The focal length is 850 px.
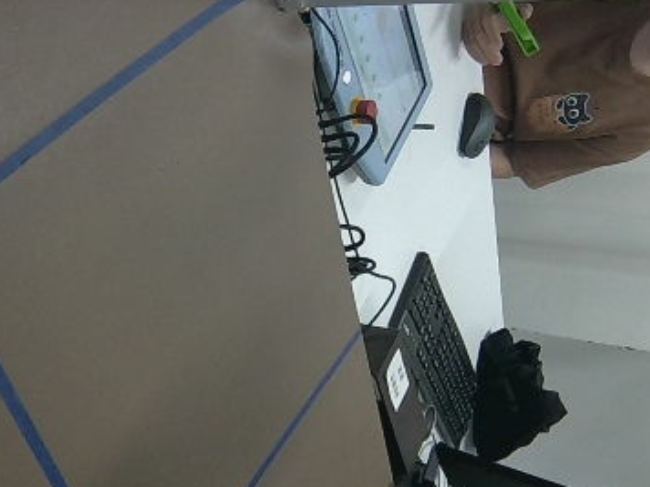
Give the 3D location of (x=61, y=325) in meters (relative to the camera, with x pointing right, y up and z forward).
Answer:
(-0.169, -0.052, 0.531)

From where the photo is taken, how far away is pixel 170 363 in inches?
25.03

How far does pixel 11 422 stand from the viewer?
0.504m

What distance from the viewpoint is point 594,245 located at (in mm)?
2615

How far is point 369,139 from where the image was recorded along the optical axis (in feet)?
3.309

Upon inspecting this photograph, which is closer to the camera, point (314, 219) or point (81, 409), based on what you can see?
point (81, 409)

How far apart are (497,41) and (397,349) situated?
557 millimetres

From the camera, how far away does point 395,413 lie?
115.1 cm

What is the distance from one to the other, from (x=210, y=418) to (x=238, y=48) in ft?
0.981

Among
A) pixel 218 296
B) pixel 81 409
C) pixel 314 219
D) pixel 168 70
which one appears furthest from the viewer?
pixel 314 219

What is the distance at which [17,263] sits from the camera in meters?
0.494

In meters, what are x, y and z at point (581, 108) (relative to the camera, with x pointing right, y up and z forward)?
(0.464, 0.244, 1.589)

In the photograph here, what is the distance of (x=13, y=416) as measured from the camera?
505mm

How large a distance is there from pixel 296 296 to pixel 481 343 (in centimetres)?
91.2

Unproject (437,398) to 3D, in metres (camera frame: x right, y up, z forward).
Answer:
(0.185, -0.258, 1.410)

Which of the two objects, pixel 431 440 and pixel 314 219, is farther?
pixel 431 440

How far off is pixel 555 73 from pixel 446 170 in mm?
375

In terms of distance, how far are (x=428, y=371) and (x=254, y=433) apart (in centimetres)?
64.8

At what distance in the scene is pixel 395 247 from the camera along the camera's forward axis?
3.981 ft

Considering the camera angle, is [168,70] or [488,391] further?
[488,391]

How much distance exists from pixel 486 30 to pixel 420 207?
0.316m

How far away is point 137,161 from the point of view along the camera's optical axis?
578 millimetres

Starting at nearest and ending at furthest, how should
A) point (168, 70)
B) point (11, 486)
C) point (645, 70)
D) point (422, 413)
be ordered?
point (11, 486) < point (168, 70) < point (422, 413) < point (645, 70)
